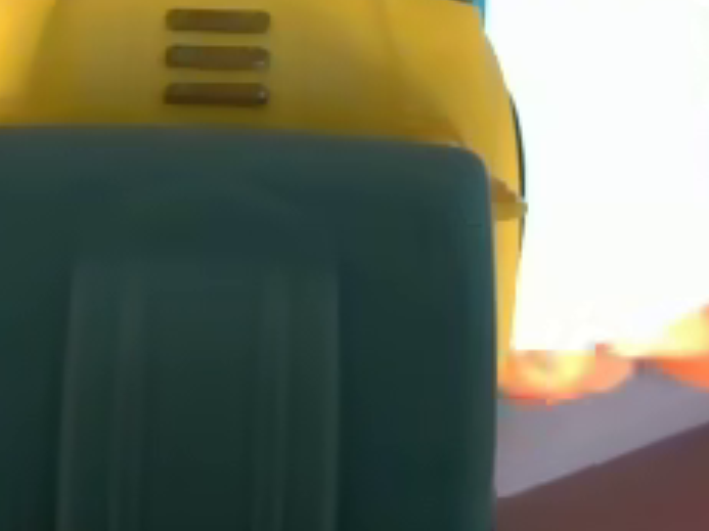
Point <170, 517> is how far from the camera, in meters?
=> Roughly 0.063 m.
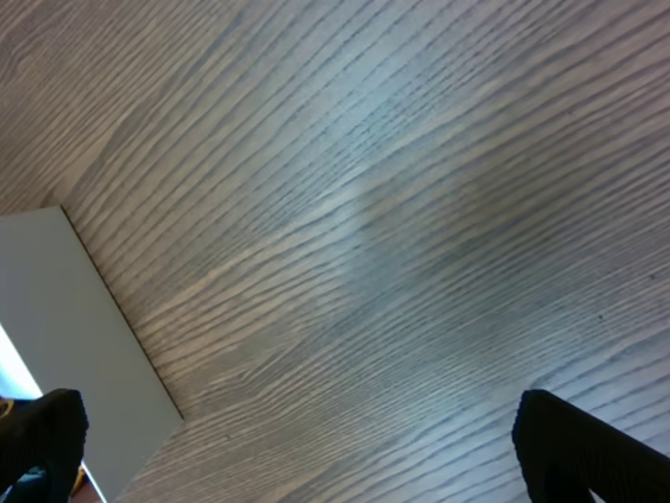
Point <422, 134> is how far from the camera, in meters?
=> Roughly 0.265 m.
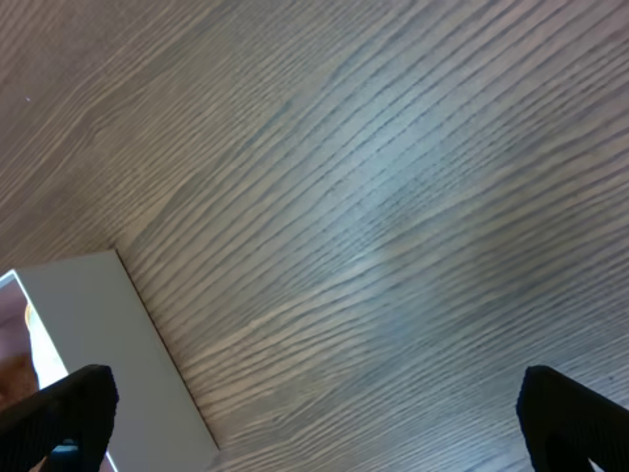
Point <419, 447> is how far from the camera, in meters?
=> Roughly 0.301 m.
